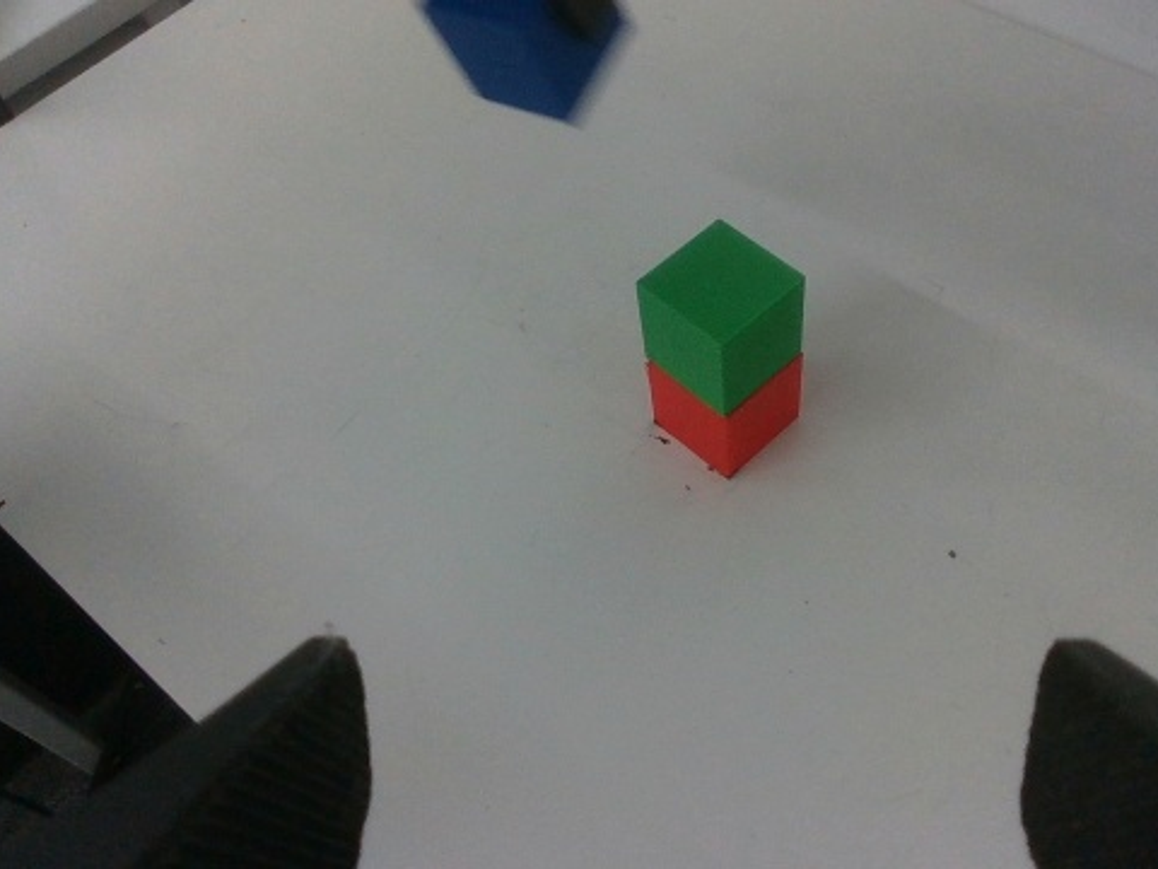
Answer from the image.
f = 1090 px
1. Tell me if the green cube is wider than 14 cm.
No
